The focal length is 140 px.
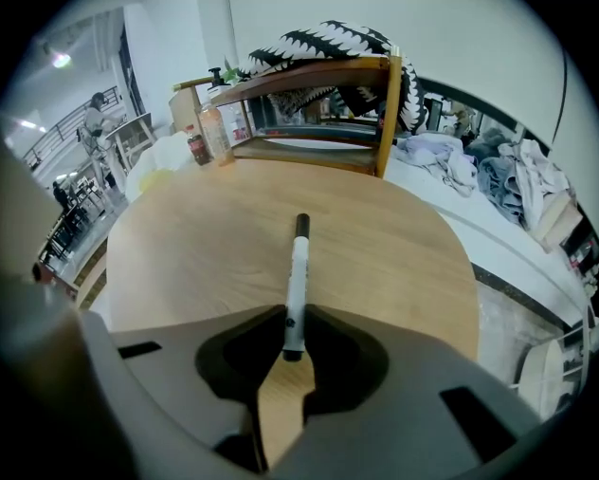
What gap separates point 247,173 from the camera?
1.120 ft

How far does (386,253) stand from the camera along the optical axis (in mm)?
155

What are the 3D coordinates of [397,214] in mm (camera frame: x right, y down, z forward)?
(151, -38, 196)

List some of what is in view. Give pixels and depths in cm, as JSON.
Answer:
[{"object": "round wooden table", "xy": [375, 244], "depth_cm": 16.5}, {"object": "black cap", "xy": [302, 226], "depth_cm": 16.3}]

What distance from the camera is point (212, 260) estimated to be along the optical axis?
17.1 centimetres

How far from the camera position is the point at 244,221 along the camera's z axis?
0.21 metres

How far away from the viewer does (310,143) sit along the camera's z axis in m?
0.56

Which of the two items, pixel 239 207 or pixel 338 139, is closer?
pixel 239 207

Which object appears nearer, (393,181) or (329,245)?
(329,245)

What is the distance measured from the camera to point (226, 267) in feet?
0.53

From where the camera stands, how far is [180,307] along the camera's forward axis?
0.426 ft

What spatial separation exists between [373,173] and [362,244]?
8.43 inches

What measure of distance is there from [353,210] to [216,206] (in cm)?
24.9

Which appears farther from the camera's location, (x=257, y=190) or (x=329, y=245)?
(x=257, y=190)

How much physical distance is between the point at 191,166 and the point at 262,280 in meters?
0.67

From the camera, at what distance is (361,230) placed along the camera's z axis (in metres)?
0.18

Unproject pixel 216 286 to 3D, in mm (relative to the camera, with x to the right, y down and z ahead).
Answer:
(-94, 54, 147)

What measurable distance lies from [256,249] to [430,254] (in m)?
0.22
